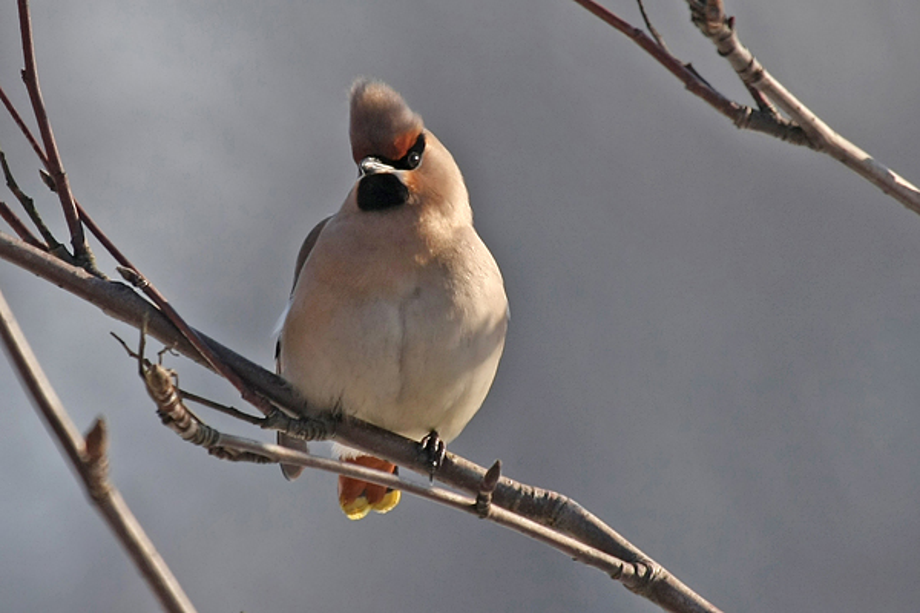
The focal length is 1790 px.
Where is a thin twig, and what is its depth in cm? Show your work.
Location: (446, 501)
Edges: (223, 434), (643, 569)
Span in the image = √((643 - 223)² + (569 - 434)²) = 441 px
Physical span ≈ 13.3 cm
Distance = focal length · physical span / span in the image = 1790 · 13.3 / 441 = 54.0 cm
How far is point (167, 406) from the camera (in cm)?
49.5
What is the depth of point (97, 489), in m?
0.41
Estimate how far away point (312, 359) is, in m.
0.67
